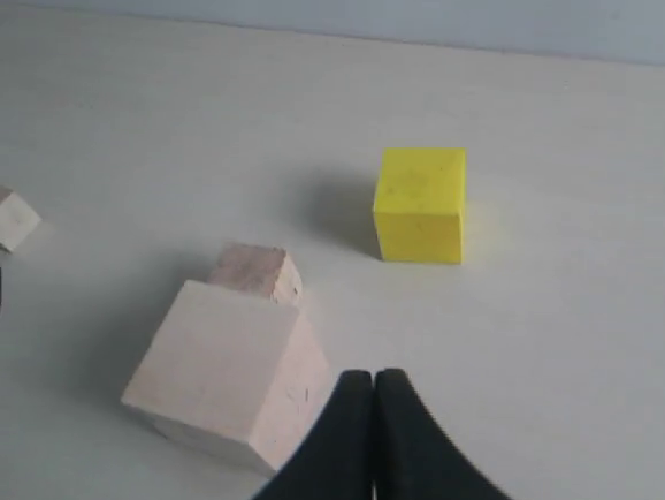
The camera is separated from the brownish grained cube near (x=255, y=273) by 38.9 cm.
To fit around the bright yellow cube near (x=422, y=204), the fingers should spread 6.3 cm.
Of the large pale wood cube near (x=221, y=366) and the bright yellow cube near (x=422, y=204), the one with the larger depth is the bright yellow cube.
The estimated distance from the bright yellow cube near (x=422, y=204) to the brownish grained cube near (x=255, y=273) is 12.4 cm.
